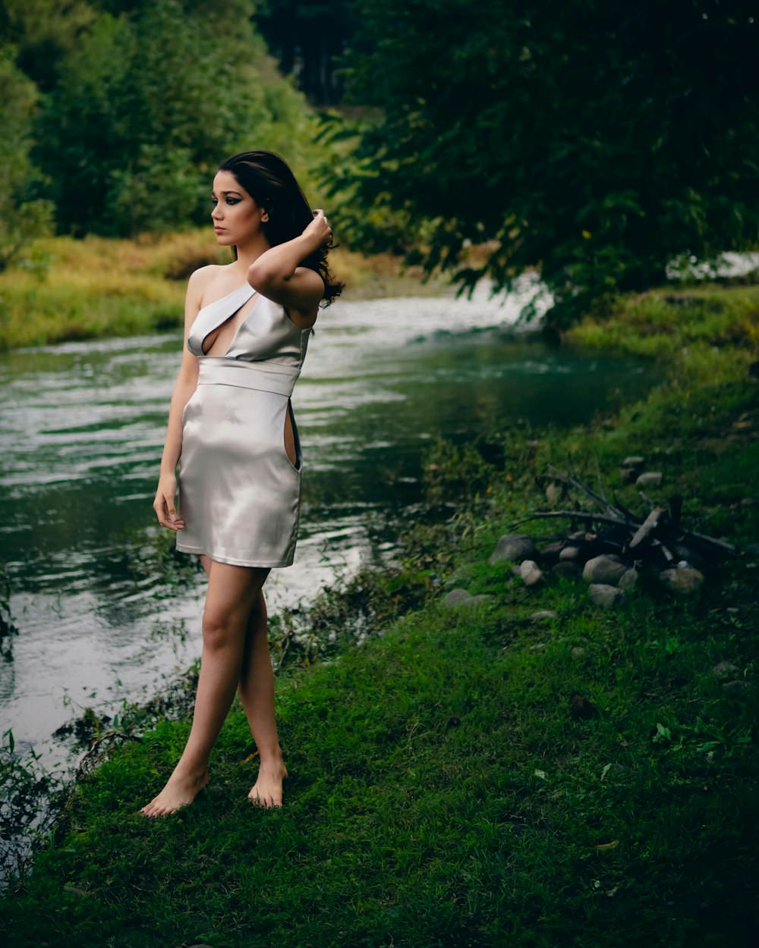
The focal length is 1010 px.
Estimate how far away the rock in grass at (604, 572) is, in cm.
551.6
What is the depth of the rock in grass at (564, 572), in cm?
567.2
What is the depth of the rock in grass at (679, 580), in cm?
523.4
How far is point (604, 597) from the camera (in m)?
5.262
